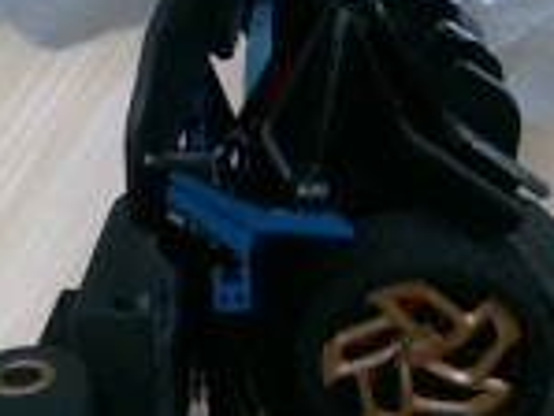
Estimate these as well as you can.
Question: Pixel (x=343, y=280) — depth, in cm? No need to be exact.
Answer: Depth: 7 cm.

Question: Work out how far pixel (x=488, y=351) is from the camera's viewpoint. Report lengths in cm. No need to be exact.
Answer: Looks like 8 cm.

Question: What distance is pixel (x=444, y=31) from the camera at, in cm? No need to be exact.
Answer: Looks like 8 cm.

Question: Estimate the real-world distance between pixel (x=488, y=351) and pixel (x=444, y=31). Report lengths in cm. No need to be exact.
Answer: roughly 3 cm

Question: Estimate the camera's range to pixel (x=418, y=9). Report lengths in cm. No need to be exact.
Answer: Approximately 8 cm.

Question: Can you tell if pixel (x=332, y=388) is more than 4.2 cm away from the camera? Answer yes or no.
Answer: Yes

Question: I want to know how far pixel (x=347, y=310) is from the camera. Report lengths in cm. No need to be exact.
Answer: About 7 cm from the camera.

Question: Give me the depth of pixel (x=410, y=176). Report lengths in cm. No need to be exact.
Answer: Depth: 8 cm.

